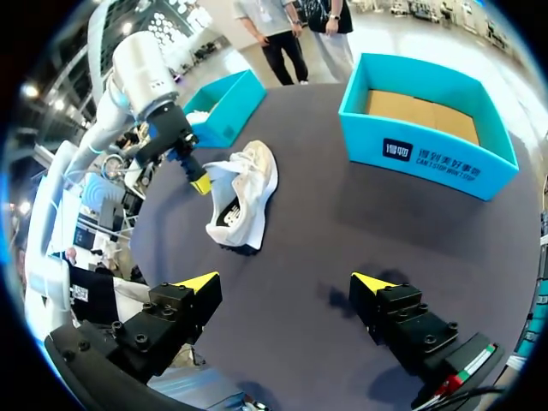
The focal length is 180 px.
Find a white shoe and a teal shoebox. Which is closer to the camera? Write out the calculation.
White shoe: pixel (244, 181), depth ≈ 35.8 cm
Teal shoebox: pixel (415, 143), depth ≈ 22.9 cm
Compare the depths: 22.9 < 35.8
Closer to the camera: teal shoebox
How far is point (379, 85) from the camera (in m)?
0.388
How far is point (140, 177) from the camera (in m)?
2.679
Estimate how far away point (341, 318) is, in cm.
28.0
